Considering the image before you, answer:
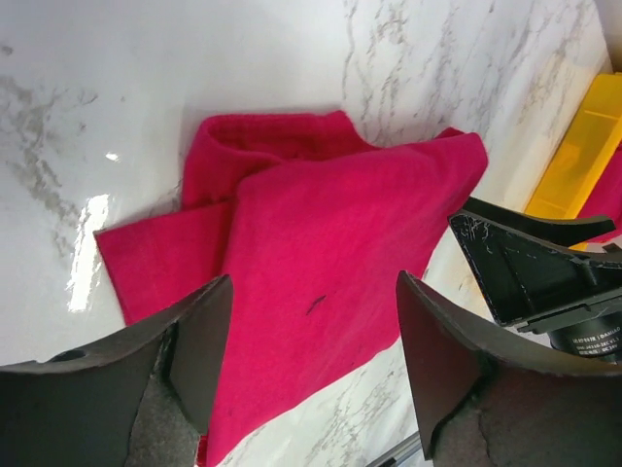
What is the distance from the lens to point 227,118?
6.89 inches

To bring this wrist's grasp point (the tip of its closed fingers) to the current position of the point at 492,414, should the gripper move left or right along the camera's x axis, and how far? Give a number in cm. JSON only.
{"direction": "right", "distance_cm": 3.4}

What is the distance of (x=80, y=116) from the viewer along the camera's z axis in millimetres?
140

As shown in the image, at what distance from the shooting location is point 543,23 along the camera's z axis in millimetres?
336

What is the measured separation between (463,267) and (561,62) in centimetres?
25.2

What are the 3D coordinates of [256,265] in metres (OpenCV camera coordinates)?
(-0.030, 0.015, 0.191)

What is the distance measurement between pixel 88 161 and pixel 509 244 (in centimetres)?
24.3

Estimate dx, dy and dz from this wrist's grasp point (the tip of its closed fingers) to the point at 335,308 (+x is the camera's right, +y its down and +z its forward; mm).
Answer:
(15, 33, 119)

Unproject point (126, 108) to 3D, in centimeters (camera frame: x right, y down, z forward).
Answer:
(-7.5, -5.0, 15.0)

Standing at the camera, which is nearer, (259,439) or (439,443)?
(439,443)

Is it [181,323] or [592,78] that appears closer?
[181,323]

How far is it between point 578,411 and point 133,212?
172 millimetres

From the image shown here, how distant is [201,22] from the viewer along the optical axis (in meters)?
0.153

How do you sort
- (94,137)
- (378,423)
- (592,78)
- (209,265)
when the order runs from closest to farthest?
1. (94,137)
2. (209,265)
3. (592,78)
4. (378,423)

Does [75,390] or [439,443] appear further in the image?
[439,443]

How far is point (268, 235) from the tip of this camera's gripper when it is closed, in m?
0.043

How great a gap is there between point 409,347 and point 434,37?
212mm

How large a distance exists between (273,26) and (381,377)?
431mm

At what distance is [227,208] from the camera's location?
7.10 inches

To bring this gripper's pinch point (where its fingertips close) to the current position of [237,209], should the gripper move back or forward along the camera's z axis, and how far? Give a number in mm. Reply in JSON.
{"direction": "forward", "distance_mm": 19}

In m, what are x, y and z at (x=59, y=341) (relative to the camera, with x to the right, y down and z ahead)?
(-0.120, 0.050, 0.177)

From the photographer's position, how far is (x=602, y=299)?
0.740ft

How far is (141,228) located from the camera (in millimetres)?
172

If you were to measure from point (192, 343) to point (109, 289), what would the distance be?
0.336ft

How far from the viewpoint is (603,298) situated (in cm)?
22.5

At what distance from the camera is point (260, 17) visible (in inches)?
6.60

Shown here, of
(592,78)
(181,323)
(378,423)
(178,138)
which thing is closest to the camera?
(181,323)
